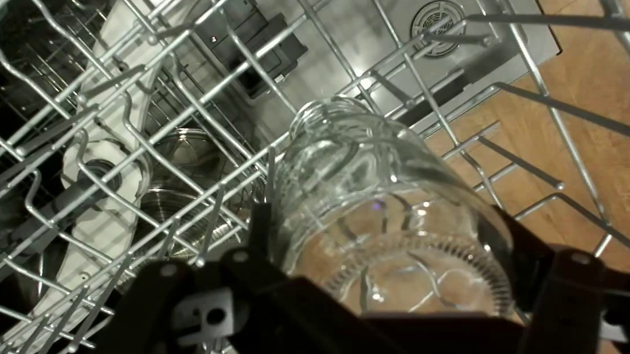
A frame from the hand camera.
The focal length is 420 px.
Who's closer to the camera, the spot at (x=398, y=272) or the spot at (x=589, y=344)?
Answer: spot at (x=589, y=344)
Which is closer: the spot at (x=145, y=350), the spot at (x=59, y=202)?
Answer: spot at (x=145, y=350)
Say which is more distant from the camera: the spot at (x=134, y=241) or the spot at (x=125, y=83).
Answer: spot at (x=134, y=241)
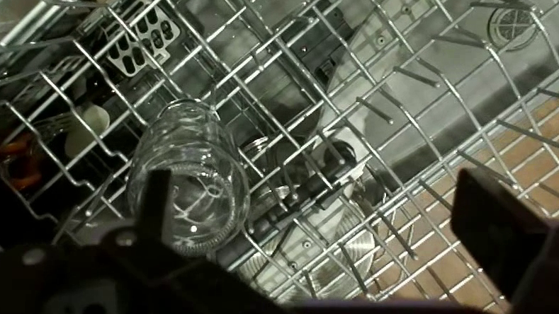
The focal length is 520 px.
Who's closer to the camera, the spot at (x=191, y=119) or the spot at (x=124, y=187)?
Answer: spot at (x=191, y=119)
Which is closer: the spot at (x=188, y=228), the spot at (x=392, y=32)?
Answer: spot at (x=188, y=228)
Say which is more distant from the camera: the spot at (x=345, y=204) or the spot at (x=482, y=113).
Answer: spot at (x=482, y=113)
